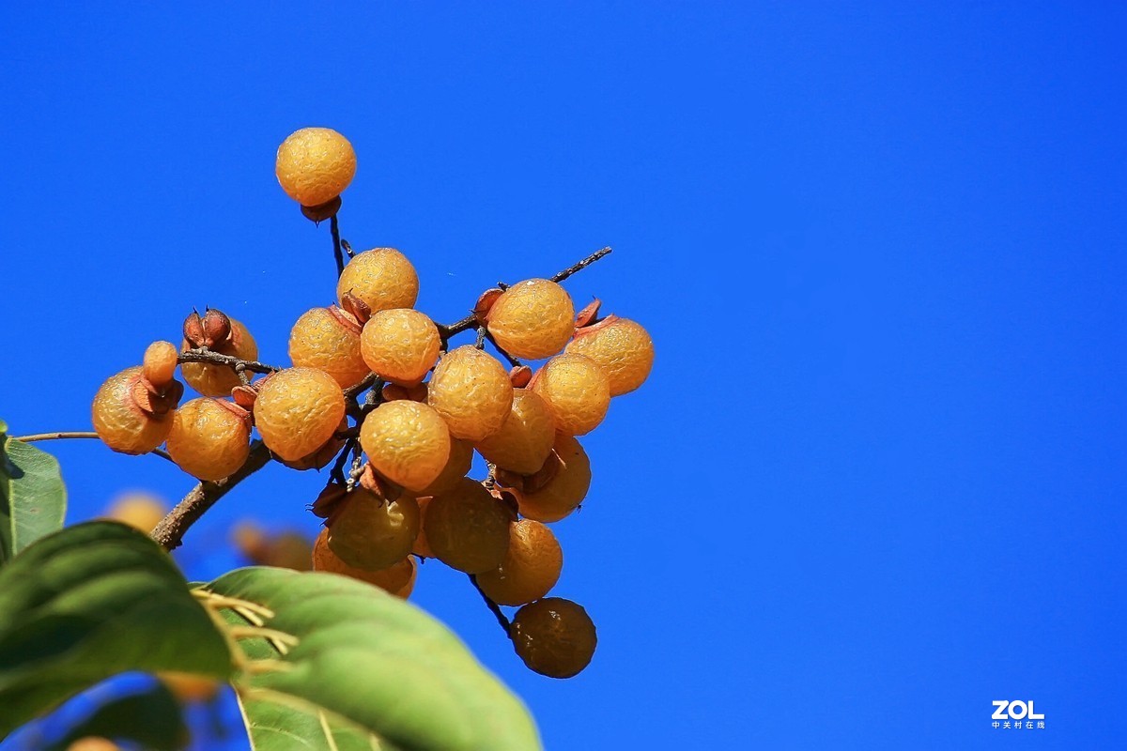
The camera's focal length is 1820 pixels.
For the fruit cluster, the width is 8.8 centimeters.
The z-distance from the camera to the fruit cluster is 35.1 centimeters.
